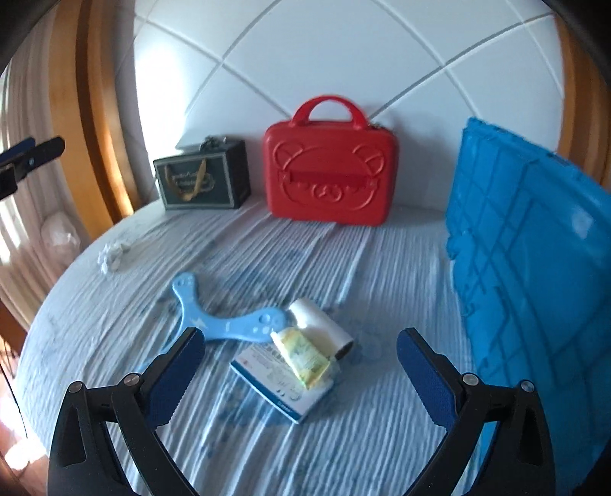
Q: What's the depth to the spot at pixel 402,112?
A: 19.0 in.
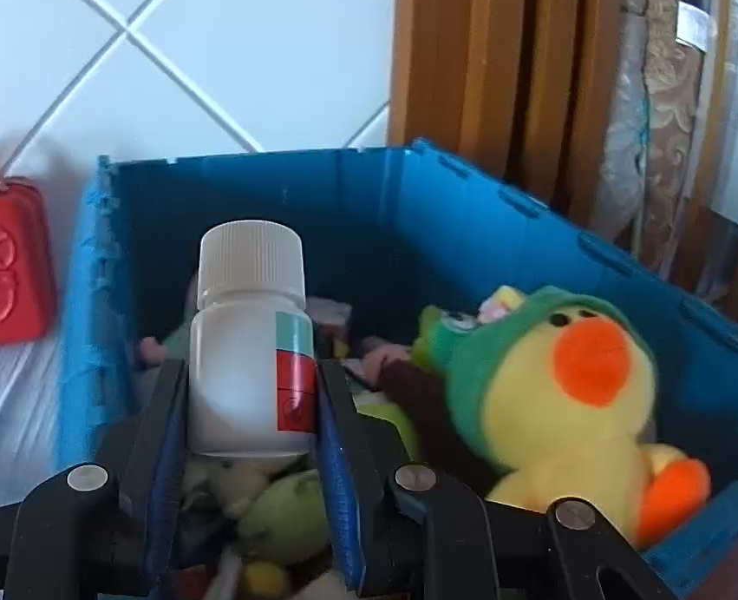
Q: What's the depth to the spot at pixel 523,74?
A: 35.0 in.
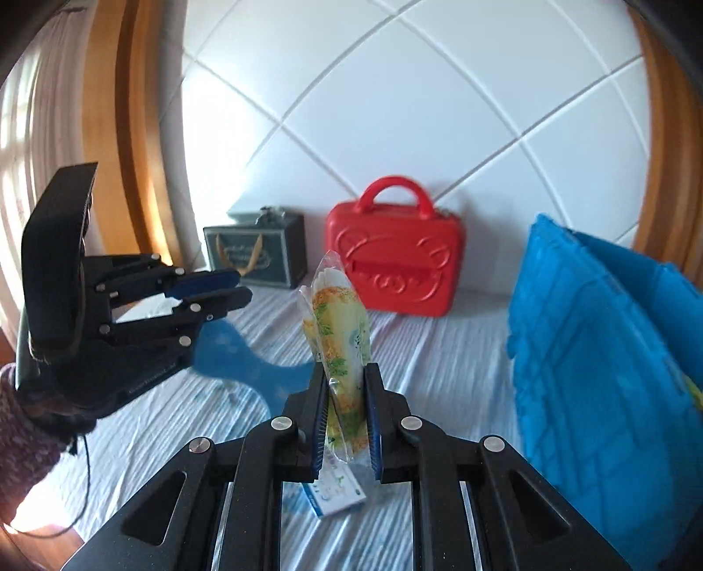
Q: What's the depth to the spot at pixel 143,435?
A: 13.3 in.
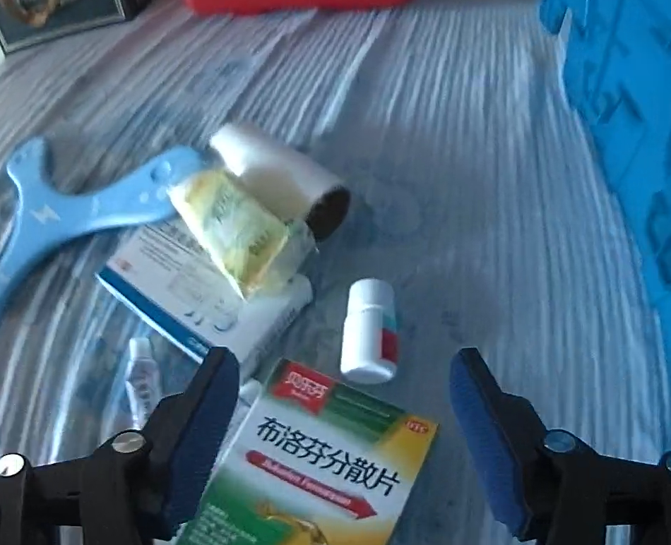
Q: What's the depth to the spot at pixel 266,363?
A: 9.2 in.
